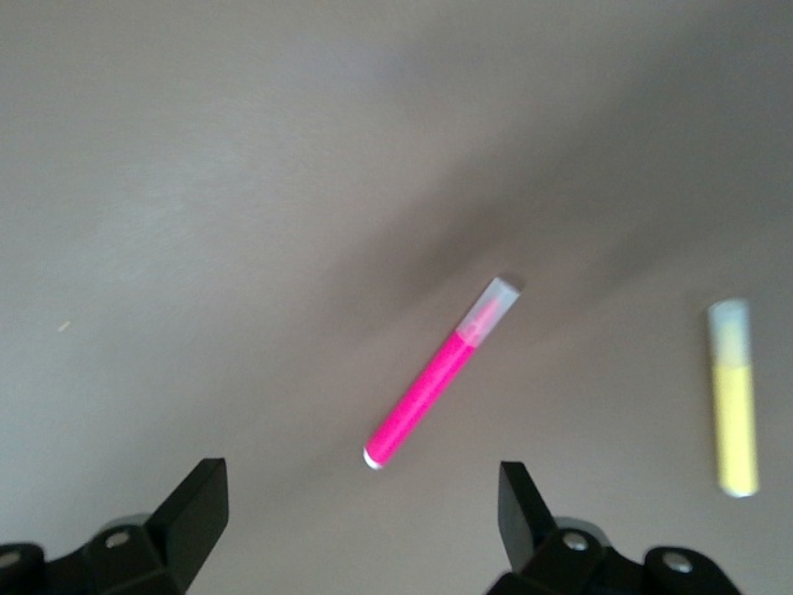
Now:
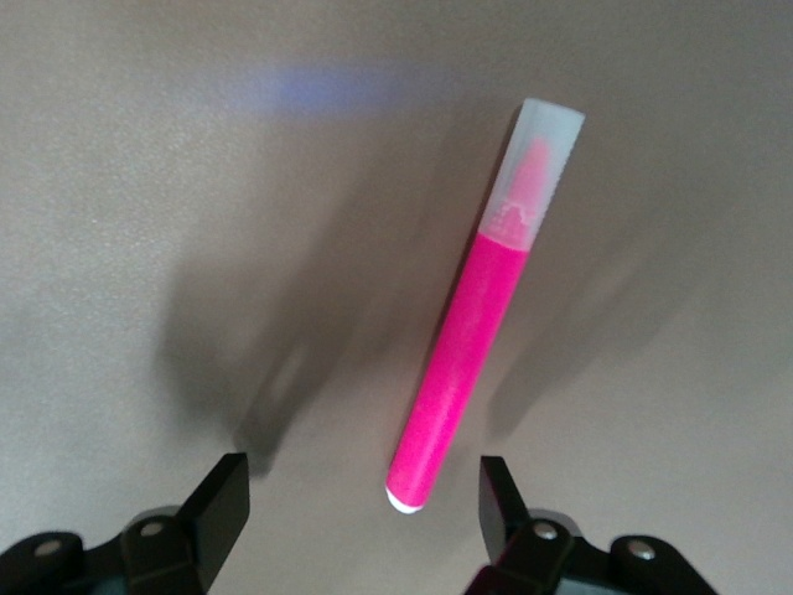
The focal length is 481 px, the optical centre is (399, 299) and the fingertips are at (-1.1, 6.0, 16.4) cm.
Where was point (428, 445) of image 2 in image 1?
[397, 429]
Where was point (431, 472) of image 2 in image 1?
[399, 445]
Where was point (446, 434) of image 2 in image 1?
[411, 425]
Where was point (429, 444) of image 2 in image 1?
[398, 429]
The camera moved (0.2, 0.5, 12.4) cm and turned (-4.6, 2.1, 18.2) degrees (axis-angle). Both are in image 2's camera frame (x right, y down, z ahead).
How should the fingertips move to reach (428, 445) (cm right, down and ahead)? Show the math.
In image 1: (397, 429)
Lens distortion: small
Corrected for the turn = (397, 429) rotated by (4.6, -2.1, -18.2) degrees = (414, 386)
Parallax in y = 386 - 445 = -59 px
Pixels from centre = 386 - 299 = 87 px
Depth = (focal length * move down - pixels from centre * move ahead) / parallax = (481 * 0.5 - 87 * 12.4) / (-59) = (240.5 - 1078.8) / (-59) = -838.3 / (-59) = 14.2 cm
Right of the camera = (x - centre x) * depth / focal length = (428 - 399) * 14.2 / 481 = 0.9 cm
Down from the camera = (y - centre y) * depth / focal length = (445 - 299) * 14.2 / 481 = 4.3 cm
From the fingertips = (right, down, depth) - fingertips = (0.9, 4.3, 14.2) - (-1.1, 6.0, 16.4) = (2.0, -1.7, -2.2) cm
Between the fingers? no
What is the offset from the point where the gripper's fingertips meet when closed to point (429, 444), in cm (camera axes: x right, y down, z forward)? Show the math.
In image 1: (398, 429)
Lens distortion: small
Corrected for the turn = (398, 429) rotated by (4.6, -2.1, -18.2) degrees = (415, 386)
Parallax in y = 386 - 444 = -58 px
Pixels from centre = 386 - 299 = 87 px
Depth = (focal length * move down - pixels from centre * move ahead) / parallax = (481 * 0.5 - 87 * 12.4) / (-58) = (240.5 - 1078.8) / (-58) = -838.3 / (-58) = 14.5 cm
Right of the camera = (x - centre x) * depth / focal length = (429 - 399) * 14.5 / 481 = 0.9 cm
Down from the camera = (y - centre y) * depth / focal length = (444 - 299) * 14.5 / 481 = 4.4 cm
From the fingertips = (right, down, depth) - fingertips = (0.9, 4.4, 14.5) - (-1.1, 6.0, 16.4) = (2.0, -1.6, -1.9) cm
Between the fingers? maybe
